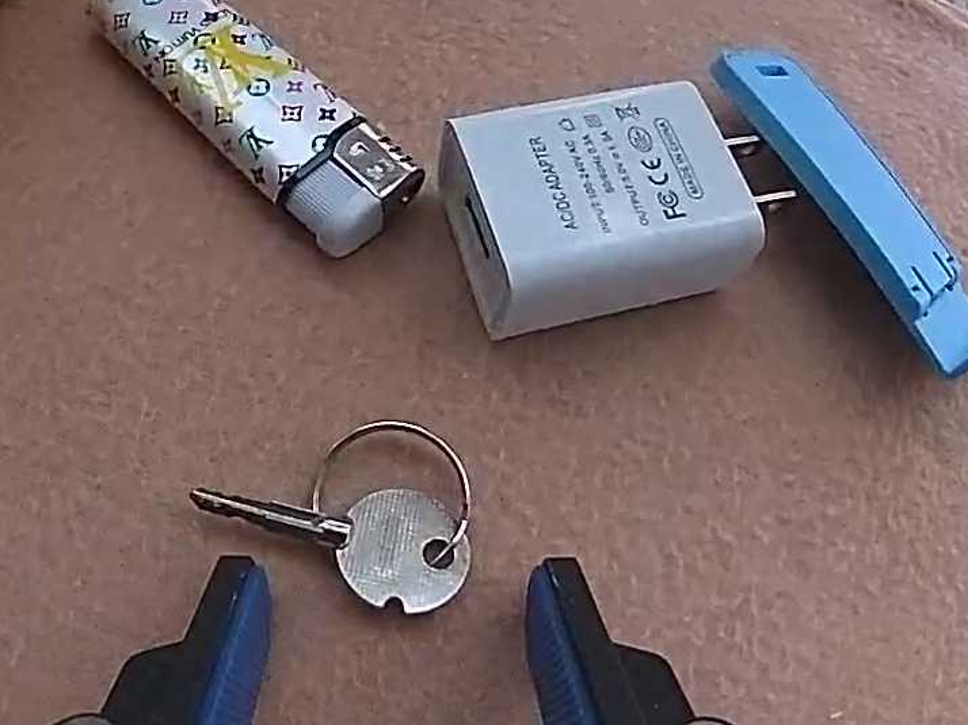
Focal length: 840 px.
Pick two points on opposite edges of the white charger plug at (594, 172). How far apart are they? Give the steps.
Actual size ≈ 3.6 cm
Opposite edges: (577, 98), (625, 309)
Size in pixels = √((625 − 577)² + (309 − 98)²) = 216 px
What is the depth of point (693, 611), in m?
0.13
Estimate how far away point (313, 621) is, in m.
0.12
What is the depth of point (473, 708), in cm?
12.1
